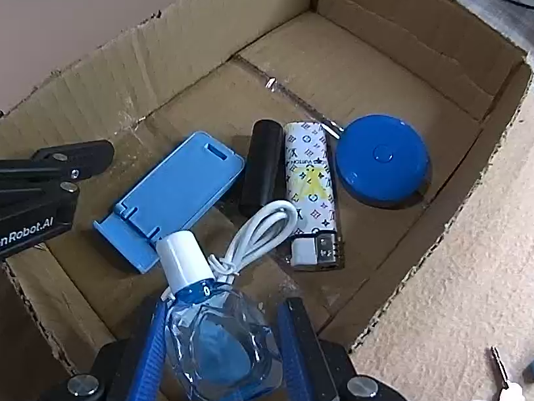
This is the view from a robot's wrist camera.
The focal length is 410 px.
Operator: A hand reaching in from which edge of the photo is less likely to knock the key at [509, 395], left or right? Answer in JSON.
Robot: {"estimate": "left"}
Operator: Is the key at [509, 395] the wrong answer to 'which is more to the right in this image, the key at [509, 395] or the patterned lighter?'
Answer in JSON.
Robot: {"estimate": "no"}
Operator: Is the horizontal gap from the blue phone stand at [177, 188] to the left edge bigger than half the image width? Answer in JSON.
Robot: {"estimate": "no"}
